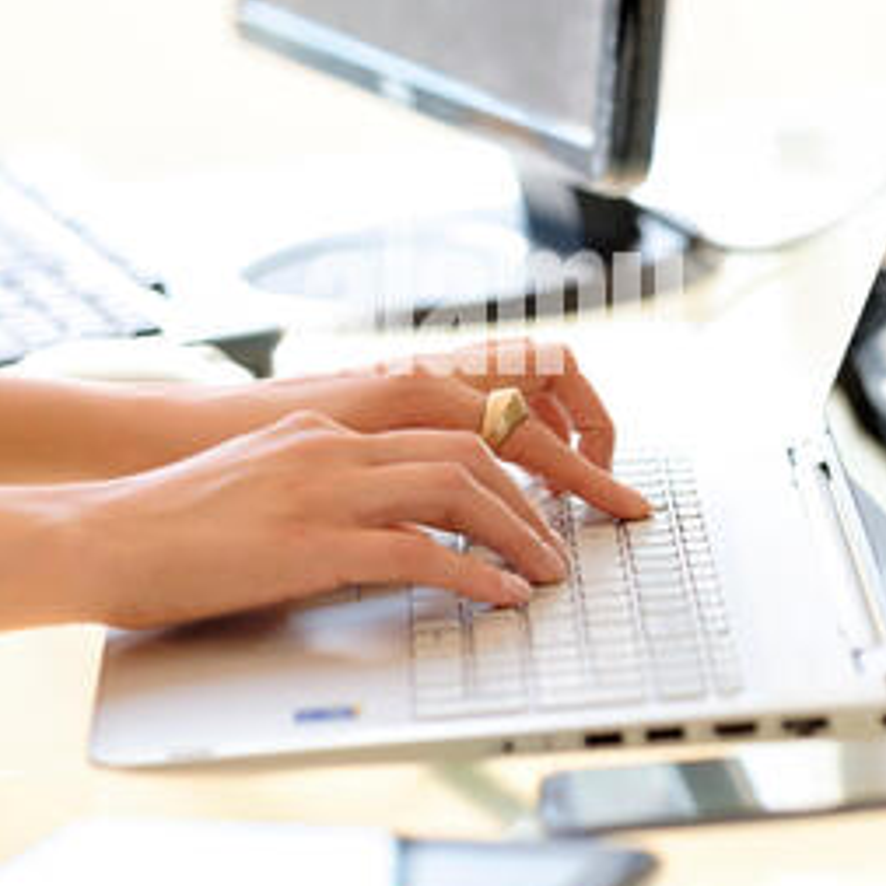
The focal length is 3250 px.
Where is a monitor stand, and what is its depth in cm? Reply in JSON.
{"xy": [492, 260], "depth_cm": 147.1}
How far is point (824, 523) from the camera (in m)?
1.13
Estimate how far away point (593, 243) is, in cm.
147.9
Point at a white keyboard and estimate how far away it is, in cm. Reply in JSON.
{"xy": [593, 618], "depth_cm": 105.7}
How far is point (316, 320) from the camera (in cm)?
139.6
